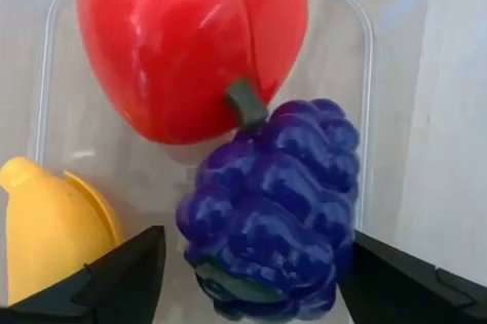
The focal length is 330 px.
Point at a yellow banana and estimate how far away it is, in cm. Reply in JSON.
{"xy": [53, 232], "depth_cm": 9.1}
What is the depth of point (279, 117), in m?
0.084
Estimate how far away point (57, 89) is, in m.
0.121
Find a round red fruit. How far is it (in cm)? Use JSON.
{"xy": [192, 57], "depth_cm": 7.7}
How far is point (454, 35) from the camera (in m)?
0.124
